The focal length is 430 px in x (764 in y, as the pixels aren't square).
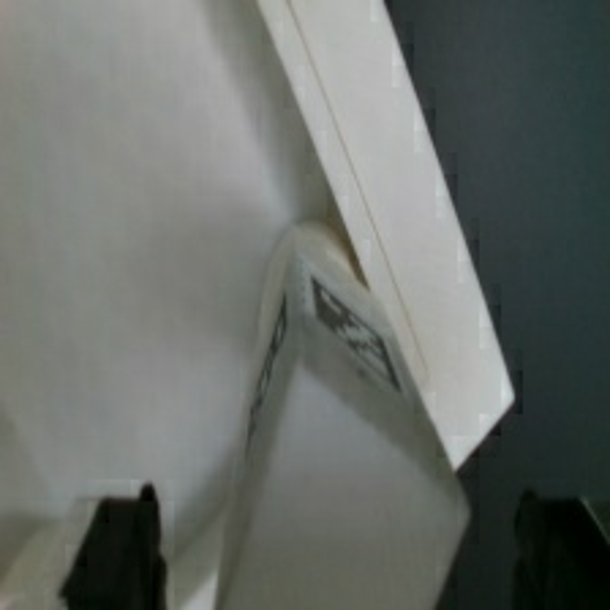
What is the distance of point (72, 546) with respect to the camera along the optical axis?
0.233ft

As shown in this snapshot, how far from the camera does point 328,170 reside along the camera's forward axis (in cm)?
11.8

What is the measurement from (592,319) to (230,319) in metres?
0.13

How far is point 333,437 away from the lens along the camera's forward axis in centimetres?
6.2

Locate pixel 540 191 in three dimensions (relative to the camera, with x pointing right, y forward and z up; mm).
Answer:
(82, 153, 22)

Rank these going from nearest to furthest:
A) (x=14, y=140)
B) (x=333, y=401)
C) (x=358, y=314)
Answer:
(x=333, y=401), (x=358, y=314), (x=14, y=140)

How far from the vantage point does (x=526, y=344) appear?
0.16 meters

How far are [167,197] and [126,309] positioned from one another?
26 millimetres

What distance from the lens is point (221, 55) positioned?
13.5 cm

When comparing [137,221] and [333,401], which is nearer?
[333,401]

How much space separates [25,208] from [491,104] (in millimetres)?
155

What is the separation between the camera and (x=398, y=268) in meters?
0.12

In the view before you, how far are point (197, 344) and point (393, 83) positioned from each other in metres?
0.08

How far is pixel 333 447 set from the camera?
0.205ft

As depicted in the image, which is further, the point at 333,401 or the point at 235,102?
the point at 235,102

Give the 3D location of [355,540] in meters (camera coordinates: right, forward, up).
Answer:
(0.007, 0.065, -0.020)

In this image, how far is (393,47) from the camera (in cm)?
11.4

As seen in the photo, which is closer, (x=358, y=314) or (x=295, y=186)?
(x=358, y=314)

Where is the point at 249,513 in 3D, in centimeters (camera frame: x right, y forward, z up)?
(-0.9, 6.4, -1.8)

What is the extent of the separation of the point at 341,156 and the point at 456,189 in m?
0.05

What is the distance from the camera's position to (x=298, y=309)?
0.08 metres

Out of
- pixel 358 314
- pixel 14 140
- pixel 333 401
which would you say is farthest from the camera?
pixel 14 140

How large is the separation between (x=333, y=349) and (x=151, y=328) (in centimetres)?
9.4
